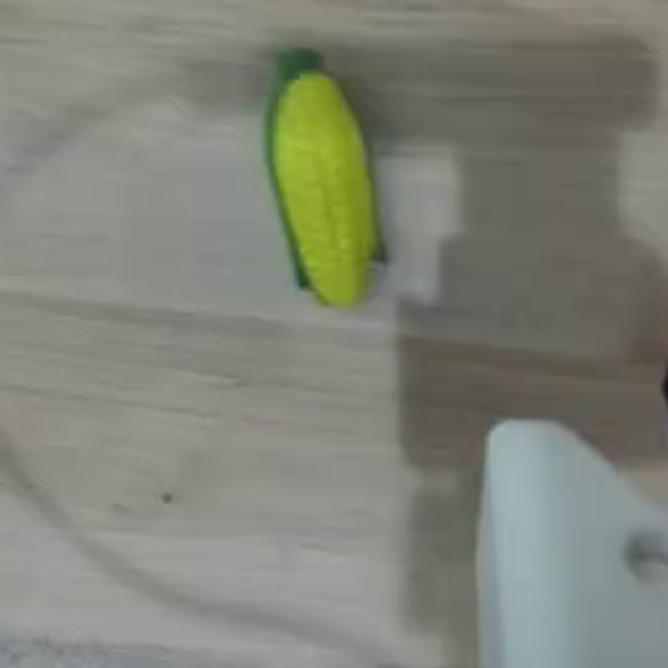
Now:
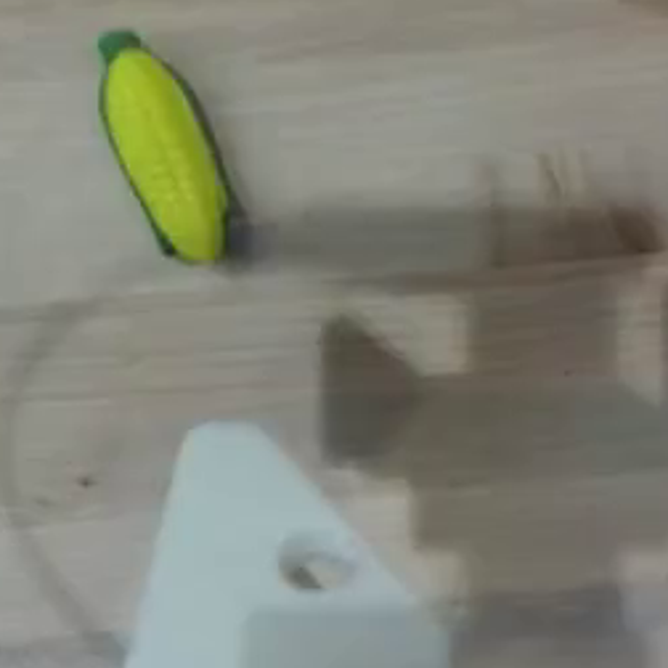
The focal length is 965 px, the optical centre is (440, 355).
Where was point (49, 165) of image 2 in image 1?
[189, 161]
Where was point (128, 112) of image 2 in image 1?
[298, 140]
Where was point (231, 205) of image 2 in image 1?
[378, 250]
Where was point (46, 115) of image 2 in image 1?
[196, 105]
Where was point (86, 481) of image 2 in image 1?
[169, 496]
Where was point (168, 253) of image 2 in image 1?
[302, 286]
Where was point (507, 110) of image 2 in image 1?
out of view
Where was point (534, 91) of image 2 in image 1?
out of view
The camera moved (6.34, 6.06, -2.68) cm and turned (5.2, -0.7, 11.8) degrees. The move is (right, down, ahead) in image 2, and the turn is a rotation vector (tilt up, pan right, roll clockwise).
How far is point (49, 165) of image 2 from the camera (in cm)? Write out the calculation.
In image 1: (189, 161)
Lens distortion: small
Corrected for the turn = (189, 161) rotated by (-5.2, 0.7, -11.8) degrees = (179, 304)
Shift in y = 304 - 165 = 139 px
Pixels from centre = 304 - 355 = -51 px
Depth = (focal length * move down - pixels from centre * move ahead) / shift = (965 * 6.06 - (-51) * (-2.68)) / 139 = (5847.9 - 136.68) / 139 = 5711.22 / 139 = 41.1 cm
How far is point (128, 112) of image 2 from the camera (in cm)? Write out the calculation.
In image 1: (298, 140)
Lens distortion: small
Corrected for the turn = (298, 140) rotated by (-5.2, 0.7, -11.8) degrees = (281, 262)
Shift in x = 281 - 128 = 153 px
Pixels from centre = 281 - 440 = -159 px
Depth = (focal length * move right - pixels from centre * move ahead) / shift = (965 * 6.34 - (-159) * (-2.68)) / 153 = (6118.1 - 426.12) / 153 = 5691.98 / 153 = 37.2 cm
